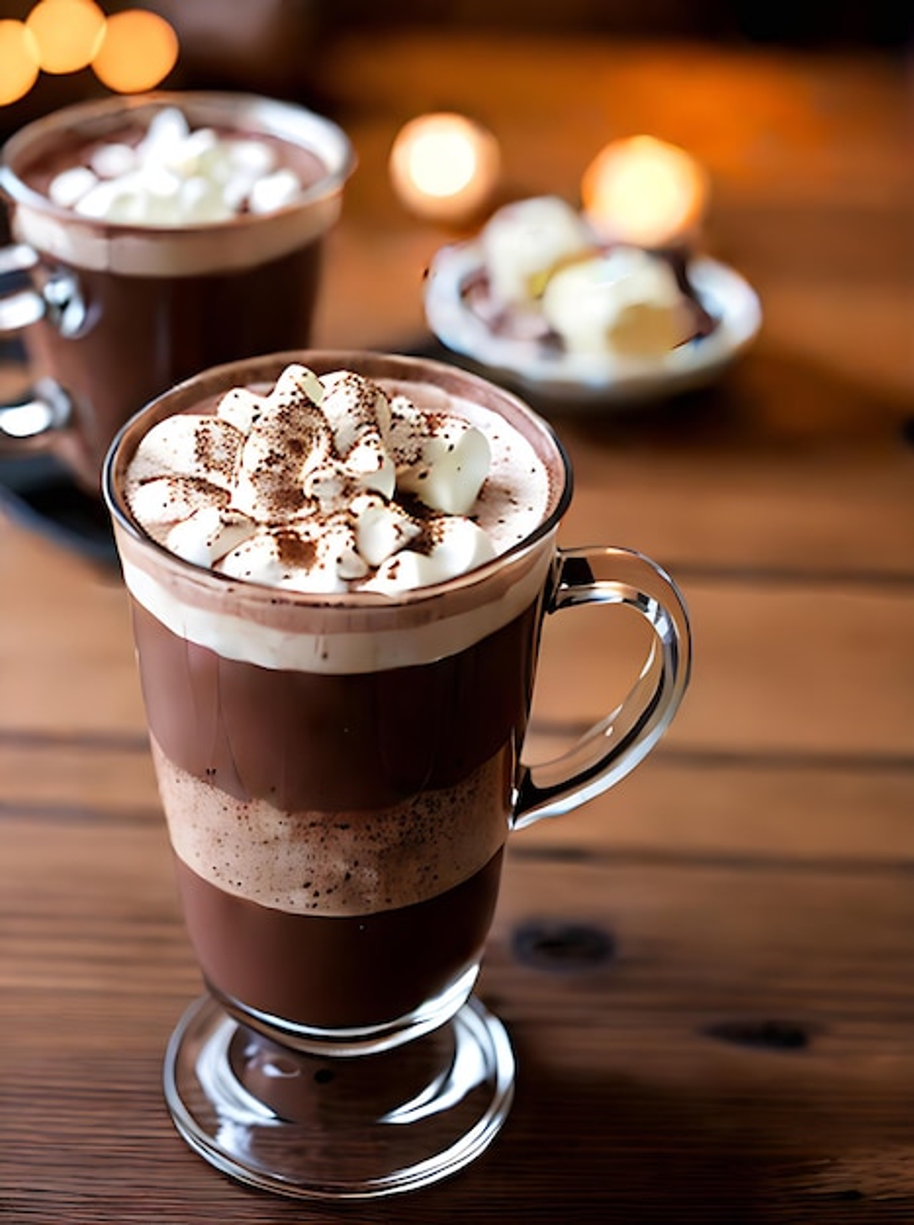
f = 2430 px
the glass mug at [363, 816] breadth (inches):
3
width (the layered hot chocolate at [337, 676]) (inches):
3
3D dist the layered hot chocolate at [337, 676] to the white plate at [590, 366] (inches):
11
the layered hot chocolate at [337, 676] longest visible dimension (inches):
5
camera depth of the layered hot chocolate at [337, 676] (inches):
17
